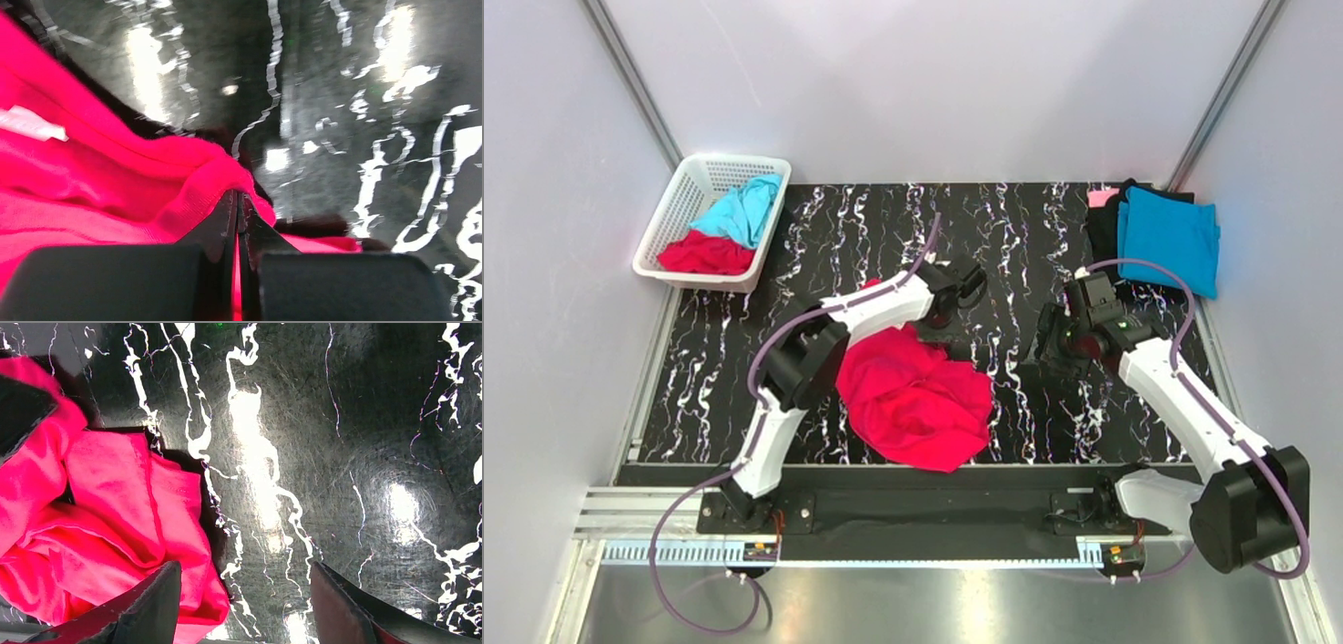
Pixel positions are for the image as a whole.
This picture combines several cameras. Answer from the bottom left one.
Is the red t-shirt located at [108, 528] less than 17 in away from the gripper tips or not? Yes
